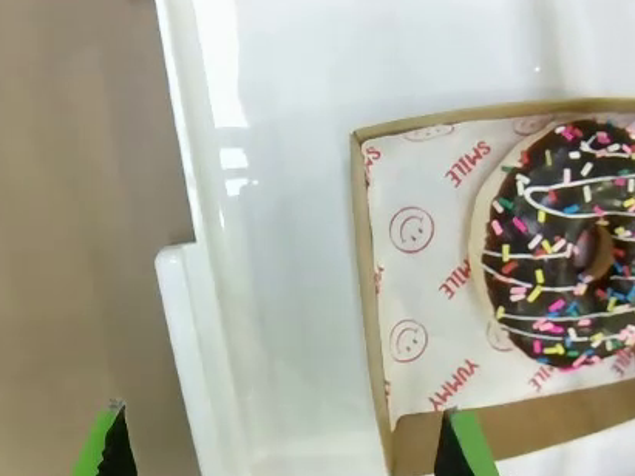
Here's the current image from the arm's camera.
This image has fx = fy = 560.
**Could you estimate how far point (618,158) is from the camera?**
0.181 metres

**Figure out whether point (300,130) or point (521,394) is nearer the camera.**
Point (300,130)

**Find out if point (196,461) is farther than 0.12 metres from the camera
Yes or no?**
Yes

